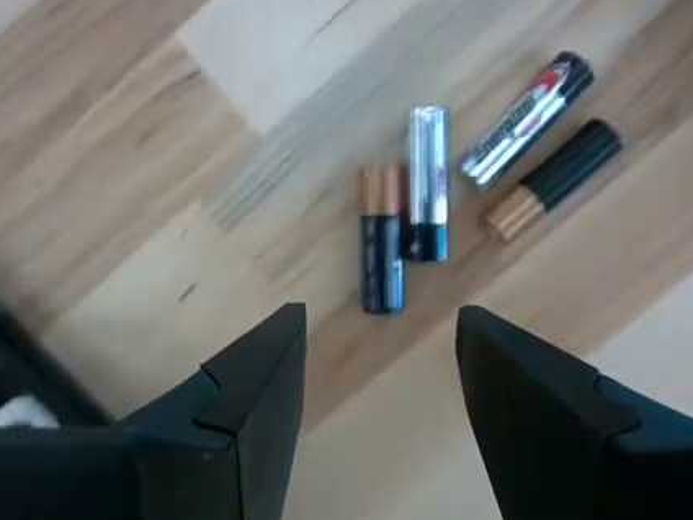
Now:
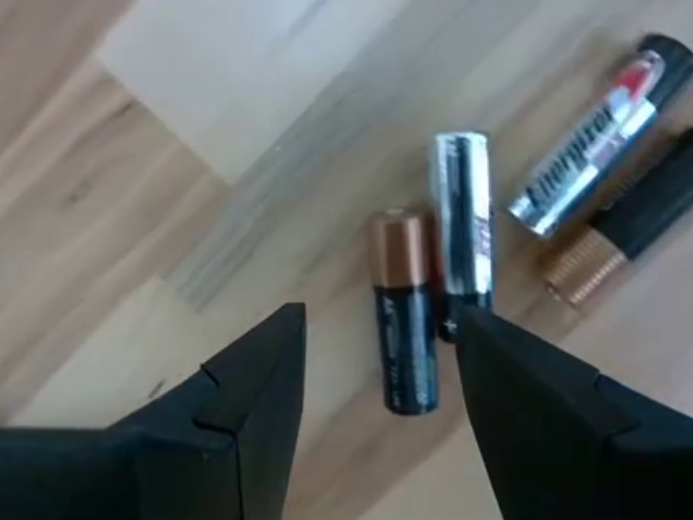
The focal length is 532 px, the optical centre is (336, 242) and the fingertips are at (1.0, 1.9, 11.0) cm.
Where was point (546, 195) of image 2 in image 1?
[487, 156]
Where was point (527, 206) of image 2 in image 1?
[473, 164]
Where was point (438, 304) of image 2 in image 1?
[406, 231]
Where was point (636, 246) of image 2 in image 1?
[552, 199]
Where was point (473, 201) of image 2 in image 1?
[435, 156]
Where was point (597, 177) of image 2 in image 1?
[523, 146]
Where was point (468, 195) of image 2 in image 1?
[432, 152]
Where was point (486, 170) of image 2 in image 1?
[445, 135]
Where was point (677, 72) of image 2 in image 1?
[580, 78]
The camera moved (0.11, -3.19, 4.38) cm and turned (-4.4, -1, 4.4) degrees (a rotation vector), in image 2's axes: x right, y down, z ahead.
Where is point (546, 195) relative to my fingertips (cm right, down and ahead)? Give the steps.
Match in image 1: (487, 156)
Lens distortion: small
Without the rotation = (487, 156) rotated by (4.4, 1, -4.4) degrees = (491, 101)
Parallax in y = 101 - 195 = -94 px
Pixels from centre = 101 - 242 = -141 px
Depth = (focal length * move down - pixels from centre * move ahead) / parallax = (532 * (-3.19) - (-141) * 4.38) / (-94) = (-1697.08 - (-617.58)) / (-94) = -1079.5 / (-94) = 11.5 cm
Right of the camera = (x - centre x) * depth / focal length = (546 - 336) * 11.5 / 532 = 4.5 cm
Down from the camera = (y - centre y) * depth / focal length = (195 - 242) * 11.5 / 532 = -1.0 cm
Offset = (right, down, depth) - fingertips = (4.5, -1.0, 11.5) - (1.0, 1.9, 11.0) = (3.5, -2.9, 0.5) cm
If I closed now, would that point be between the fingertips? no
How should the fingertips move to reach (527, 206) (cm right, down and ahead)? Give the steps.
Match in image 1: (473, 164)
Lens distortion: small
Without the rotation = (473, 164) rotated by (4.4, 1, -4.4) degrees = (477, 110)
Parallax in y = 110 - 206 = -96 px
Pixels from centre = 110 - 242 = -132 px
Depth = (focal length * move down - pixels from centre * move ahead) / parallax = (532 * (-3.19) - (-132) * 4.38) / (-96) = (-1697.08 - (-578.16)) / (-96) = -1118.92 / (-96) = 11.7 cm
Right of the camera = (x - centre x) * depth / focal length = (527 - 336) * 11.7 / 532 = 4.2 cm
Down from the camera = (y - centre y) * depth / focal length = (206 - 242) * 11.7 / 532 = -0.8 cm
Offset = (right, down, depth) - fingertips = (4.2, -0.8, 11.7) - (1.0, 1.9, 11.0) = (3.2, -2.7, 0.7) cm
If I closed now, would that point be between the fingertips? no
